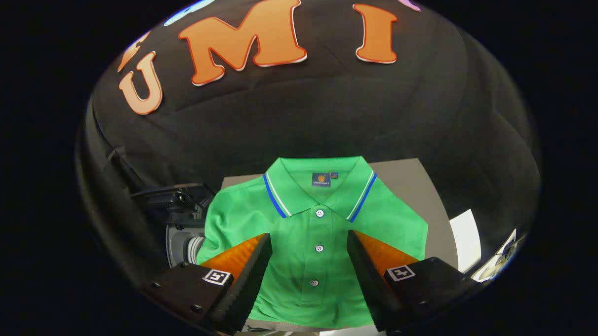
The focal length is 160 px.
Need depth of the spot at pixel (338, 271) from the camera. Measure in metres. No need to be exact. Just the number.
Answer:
0.13
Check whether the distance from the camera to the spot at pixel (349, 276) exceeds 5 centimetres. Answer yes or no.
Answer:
Yes
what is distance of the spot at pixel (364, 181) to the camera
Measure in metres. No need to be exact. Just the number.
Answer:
0.20
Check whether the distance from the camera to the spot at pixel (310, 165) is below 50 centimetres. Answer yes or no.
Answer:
Yes
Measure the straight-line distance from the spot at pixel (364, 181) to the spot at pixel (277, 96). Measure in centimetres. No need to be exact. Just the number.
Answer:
48
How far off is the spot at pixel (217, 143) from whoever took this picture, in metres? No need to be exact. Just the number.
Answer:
0.66
